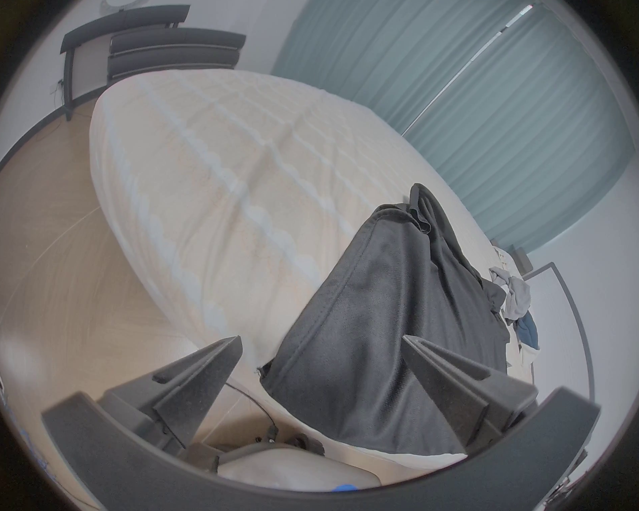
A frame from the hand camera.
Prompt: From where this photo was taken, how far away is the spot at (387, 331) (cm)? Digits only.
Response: 13.3

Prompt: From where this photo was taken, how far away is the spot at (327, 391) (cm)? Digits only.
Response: 9.5

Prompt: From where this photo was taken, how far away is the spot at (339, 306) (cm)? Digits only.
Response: 12.5

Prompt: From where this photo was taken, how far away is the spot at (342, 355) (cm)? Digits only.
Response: 10.8

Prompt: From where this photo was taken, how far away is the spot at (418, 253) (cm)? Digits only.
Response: 20.8

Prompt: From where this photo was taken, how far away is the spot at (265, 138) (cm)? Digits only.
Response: 18.9

